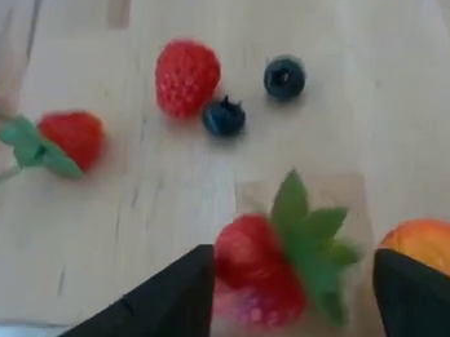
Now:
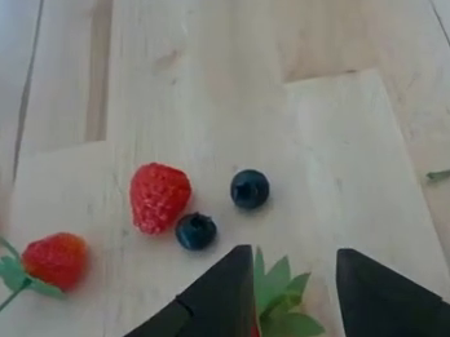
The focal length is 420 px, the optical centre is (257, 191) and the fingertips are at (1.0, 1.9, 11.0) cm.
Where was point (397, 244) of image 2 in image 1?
[440, 147]
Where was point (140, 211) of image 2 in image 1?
[165, 89]
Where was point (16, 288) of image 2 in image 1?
[27, 160]
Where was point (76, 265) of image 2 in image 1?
[93, 143]
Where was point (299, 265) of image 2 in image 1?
[333, 164]
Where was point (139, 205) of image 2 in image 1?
[164, 84]
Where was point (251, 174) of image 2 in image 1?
[287, 63]
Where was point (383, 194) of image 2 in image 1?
[427, 96]
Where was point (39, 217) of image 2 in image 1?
[53, 100]
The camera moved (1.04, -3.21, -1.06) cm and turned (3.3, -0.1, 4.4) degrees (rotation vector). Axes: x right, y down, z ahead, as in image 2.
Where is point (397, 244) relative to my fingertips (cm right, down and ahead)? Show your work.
Same point in image 1: (440, 147)
Lens distortion: small
Without the rotation = (440, 147) rotated by (-3.3, 0.1, -4.4) degrees = (437, 157)
Shift in y = 157 - 244 = -87 px
Pixels from centre = 157 - 191 = -34 px
Depth = (focal length * move down - pixels from centre * move ahead) / shift = (420 * (-3.21) - (-34) * (-1.06)) / (-87) = (-1348.2 - 36.04) / (-87) = -1384.24 / (-87) = 15.9 cm
Right of the camera = (x - centre x) * depth / focal length = (397 - 257) * 15.9 / 420 = 5.3 cm
Down from the camera = (y - centre y) * depth / focal length = (244 - 191) * 15.9 / 420 = 2.0 cm
From the fingertips = (right, down, depth) - fingertips = (5.3, 2.0, 15.9) - (1.0, 1.9, 11.0) = (4.3, 0.1, 4.9) cm
If I closed now, would that point be between the fingertips? no
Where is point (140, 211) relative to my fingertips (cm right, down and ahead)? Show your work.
Same point in image 1: (165, 89)
Lens distortion: small
Without the rotation = (165, 89) rotated by (-3.3, 0.1, -4.4) degrees = (160, 122)
Shift in y = 122 - 211 = -89 px
Pixels from centre = 122 - 191 = -69 px
Depth = (focal length * move down - pixels from centre * move ahead) / shift = (420 * (-3.21) - (-69) * (-1.06)) / (-89) = (-1348.2 - 73.14) / (-89) = -1421.34 / (-89) = 16.0 cm
Right of the camera = (x - centre x) * depth / focal length = (140 - 257) * 16.0 / 420 = -4.5 cm
Down from the camera = (y - centre y) * depth / focal length = (211 - 191) * 16.0 / 420 = 0.8 cm
From the fingertips = (right, down, depth) - fingertips = (-4.5, 0.8, 16.0) - (1.0, 1.9, 11.0) = (-5.5, -1.1, 5.0) cm
If I closed now, would that point be between the fingertips? no
